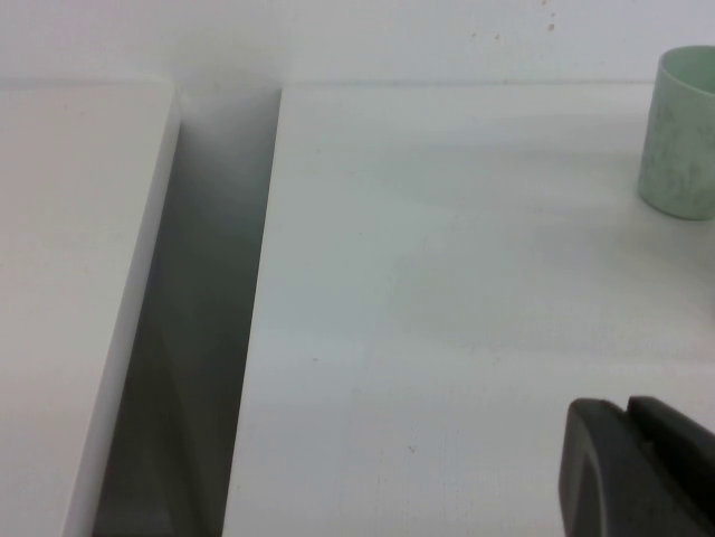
Operator: Which is nearer to the camera, would you say: the spot at pixel (20, 294) or the spot at pixel (509, 185)?
Robot: the spot at pixel (20, 294)
Operator: what is distance of the spot at pixel (239, 48) to the camera
Robot: ~571 millimetres
Operator: From the camera's point of view, which is nearer: the spot at pixel (393, 293) or the spot at pixel (193, 137)?
Robot: the spot at pixel (393, 293)
Operator: ok so the spot at pixel (36, 454) and the green cup at (682, 133), which one is further away from the camera in this shot
Robot: the green cup at (682, 133)
Operator: Is the separation between the spot at pixel (697, 365) and the camera under 760 millimetres?
Robot: yes
